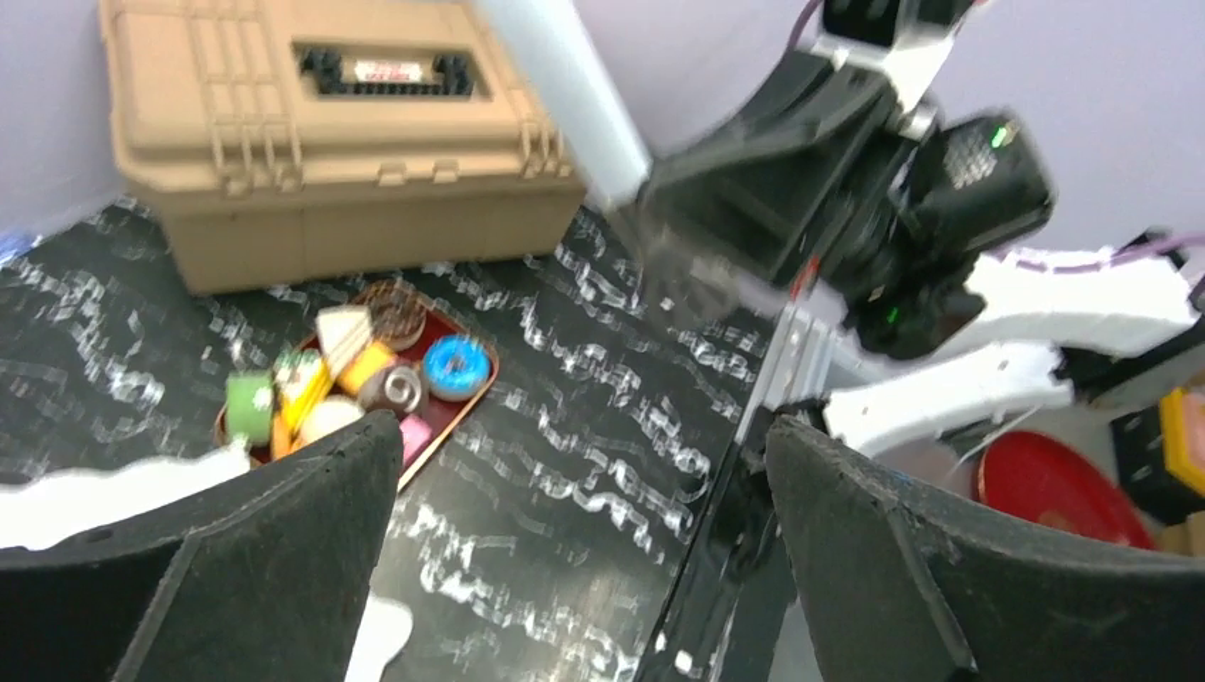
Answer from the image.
Looking at the picture, what's the actual width of the blue donut located at (458, 358)? [mm]

66 millimetres

Give me the range from the camera to the red round tray located at (1043, 483). [mm]

872 millimetres

